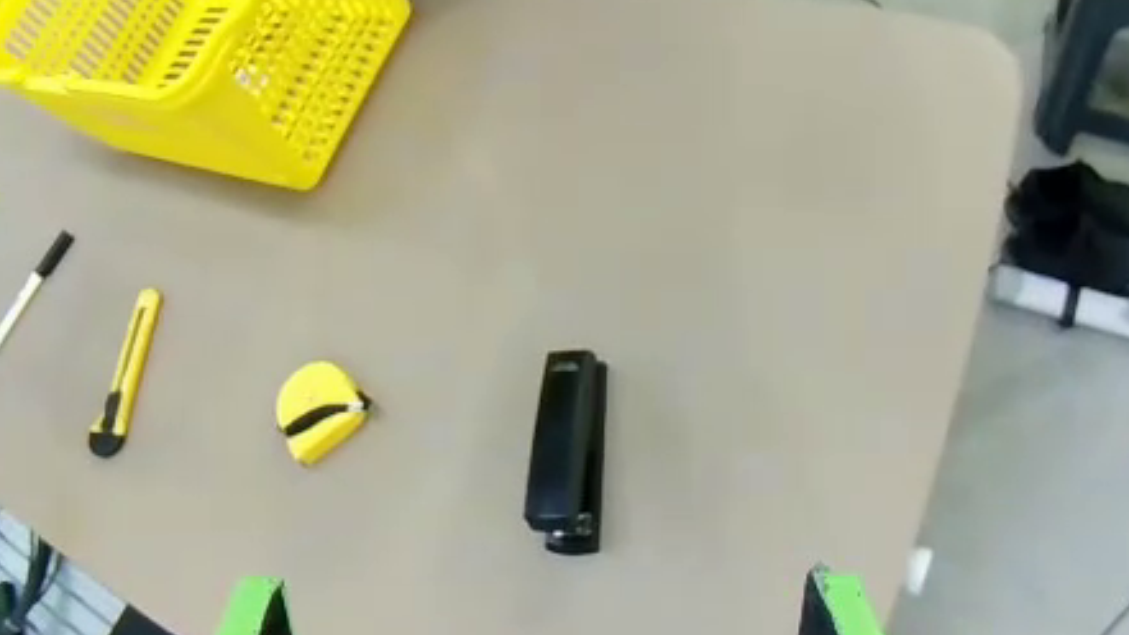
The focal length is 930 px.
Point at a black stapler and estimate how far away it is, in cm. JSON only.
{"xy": [569, 436], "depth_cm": 52.8}
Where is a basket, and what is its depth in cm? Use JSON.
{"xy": [154, 8], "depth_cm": 84.1}
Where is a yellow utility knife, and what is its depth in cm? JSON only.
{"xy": [108, 436], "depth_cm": 68.7}
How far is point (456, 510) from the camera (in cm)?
57.8
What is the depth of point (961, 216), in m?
0.542
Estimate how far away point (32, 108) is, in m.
0.937
